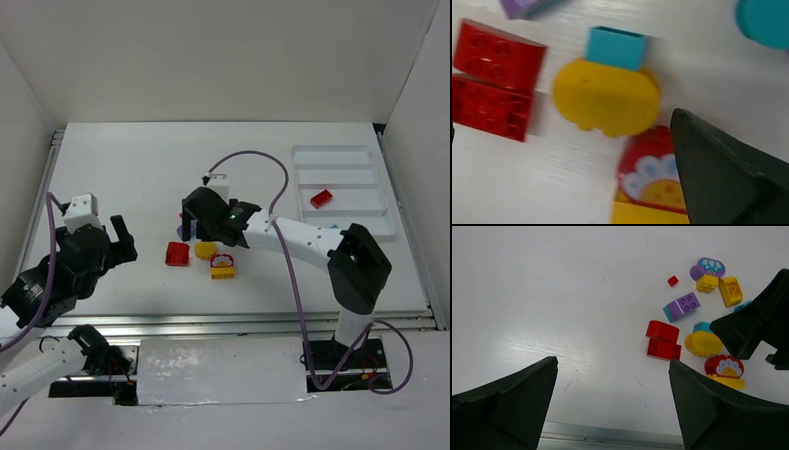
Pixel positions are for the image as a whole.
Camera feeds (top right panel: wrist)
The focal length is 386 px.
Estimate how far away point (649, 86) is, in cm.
21.4
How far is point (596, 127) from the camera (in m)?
0.23
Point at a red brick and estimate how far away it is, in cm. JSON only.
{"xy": [493, 78], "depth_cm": 24.6}
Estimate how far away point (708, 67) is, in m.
0.24
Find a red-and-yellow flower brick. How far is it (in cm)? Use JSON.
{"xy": [655, 188], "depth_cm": 22.3}
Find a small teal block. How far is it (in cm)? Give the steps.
Pixel: (615, 48)
Endpoints: (586, 42), (645, 54)
Apparent size = sqrt((645 - 586)**2 + (54 - 42)**2) = 60 px
Physical size ~ 3.3 cm
Distance = focal length * physical size / apparent size = 386 * 3.3 / 60 = 21.2 cm
